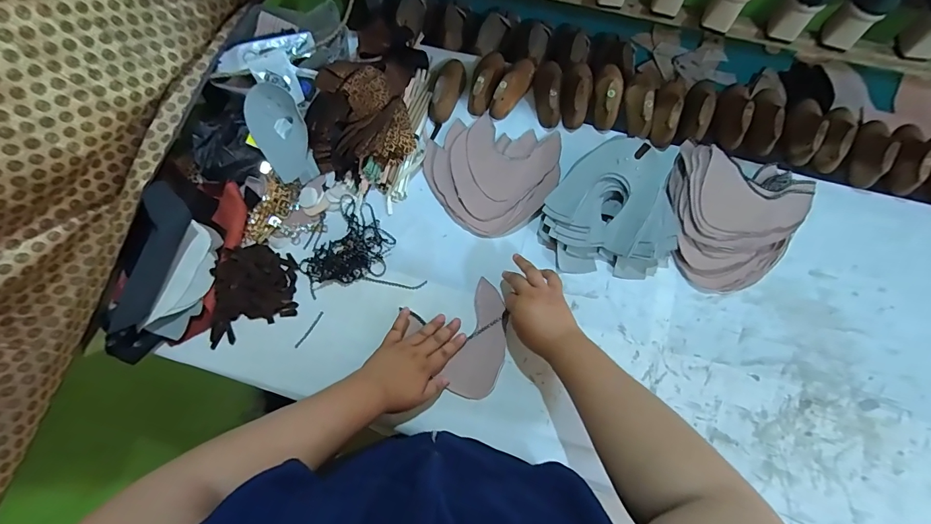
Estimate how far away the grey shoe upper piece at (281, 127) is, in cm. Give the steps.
Edges: (256, 83), (305, 183)
Real size ≈ 18.6 cm
Size in the image = sqrt((305 - 256)^2 + (183 - 83)^2) = 111 px
Focal length ≈ 400 px
Distance from the camera = focal length * real size / size in the image = 400 * 18.6 / 111 = 67.0 cm
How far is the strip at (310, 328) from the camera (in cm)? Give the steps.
Edges: (323, 312), (295, 348)
Real size ≈ 7.2 cm
Size in the image = sqrt((323 - 295)^2 + (348 - 312)^2) = 46 px
Distance from the camera = focal length * real size / size in the image = 400 * 7.2 / 46 = 62.6 cm
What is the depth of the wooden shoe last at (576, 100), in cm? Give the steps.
Edges: (580, 62), (571, 130)
Real size ≈ 12.5 cm
Size in the image = sqrt((580 - 571)^2 + (130 - 62)^2) = 69 px
Distance from the camera = focal length * real size / size in the image = 400 * 12.5 / 69 = 72.5 cm
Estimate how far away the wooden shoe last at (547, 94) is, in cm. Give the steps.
Edges: (548, 60), (545, 128)
Real size ≈ 12.4 cm
Size in the image = sqrt((548 - 545)^2 + (128 - 60)^2) = 68 px
Distance from the camera = focal length * real size / size in the image = 400 * 12.4 / 68 = 72.9 cm
